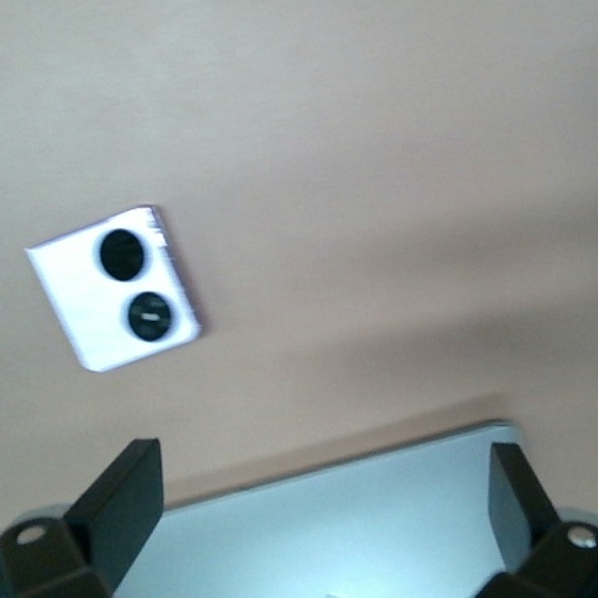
To swap the places of the lavender phone and the laptop, which way in the image must the lavender phone move, right or left?
Right

If a detector's box for the lavender phone landed squarely on the laptop, is the box displaced to the left or right of where it belongs?
Right

In top-left-origin pixel coordinates, is the y of the laptop minus the y of the lavender phone positive or negative?
Positive

